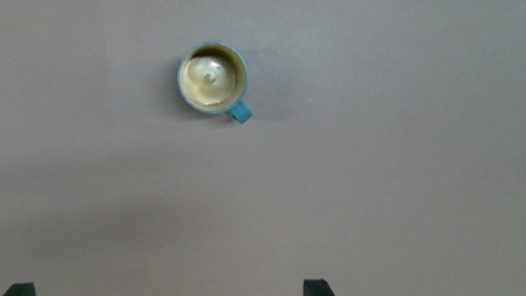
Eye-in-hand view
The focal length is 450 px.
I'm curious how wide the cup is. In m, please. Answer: ~0.09m
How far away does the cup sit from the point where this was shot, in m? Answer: ~0.61m
